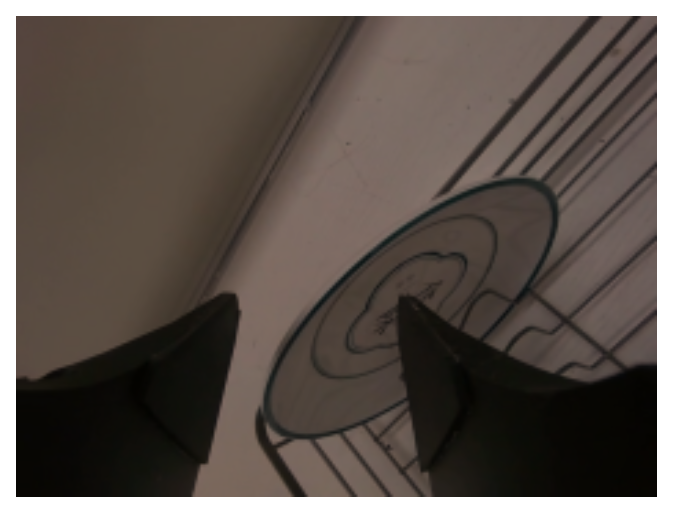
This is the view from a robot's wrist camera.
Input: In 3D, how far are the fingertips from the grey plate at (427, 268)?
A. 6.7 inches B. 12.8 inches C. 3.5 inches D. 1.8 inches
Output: C
